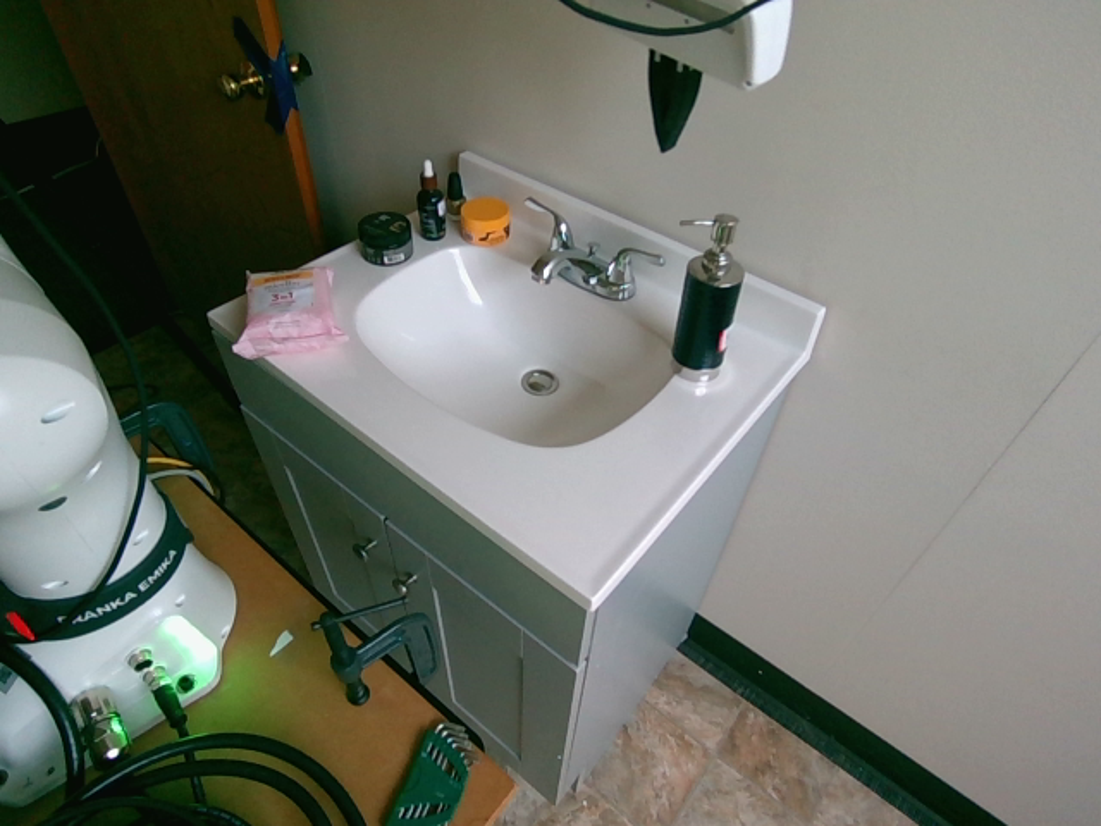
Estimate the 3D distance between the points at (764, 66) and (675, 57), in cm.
9.7
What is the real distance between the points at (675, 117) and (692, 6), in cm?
10.0
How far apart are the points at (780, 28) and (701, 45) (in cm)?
6.7
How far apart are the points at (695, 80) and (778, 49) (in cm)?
9.6
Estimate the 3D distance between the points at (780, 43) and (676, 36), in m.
0.091
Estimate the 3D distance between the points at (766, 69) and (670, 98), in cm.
11.2
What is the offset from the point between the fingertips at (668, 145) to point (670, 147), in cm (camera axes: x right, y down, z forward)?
0.0, 0.6, -1.0
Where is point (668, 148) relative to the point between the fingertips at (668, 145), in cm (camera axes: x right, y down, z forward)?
-0.2, 0.7, -1.0
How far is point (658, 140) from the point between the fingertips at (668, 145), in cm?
1.5
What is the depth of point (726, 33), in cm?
53.4
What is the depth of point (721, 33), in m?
0.537
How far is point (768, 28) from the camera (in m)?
0.509
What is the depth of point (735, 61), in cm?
54.0
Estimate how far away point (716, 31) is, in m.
0.540
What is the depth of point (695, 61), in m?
0.572
